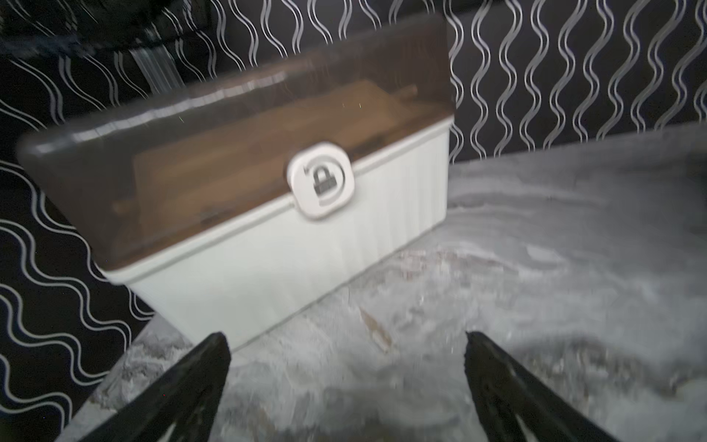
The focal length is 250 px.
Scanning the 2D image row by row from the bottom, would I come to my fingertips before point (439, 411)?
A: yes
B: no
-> B
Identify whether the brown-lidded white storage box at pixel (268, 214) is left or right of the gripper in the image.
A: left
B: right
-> A
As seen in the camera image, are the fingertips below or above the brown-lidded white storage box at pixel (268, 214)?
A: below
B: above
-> A
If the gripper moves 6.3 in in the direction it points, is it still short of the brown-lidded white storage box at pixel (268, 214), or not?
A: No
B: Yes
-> A
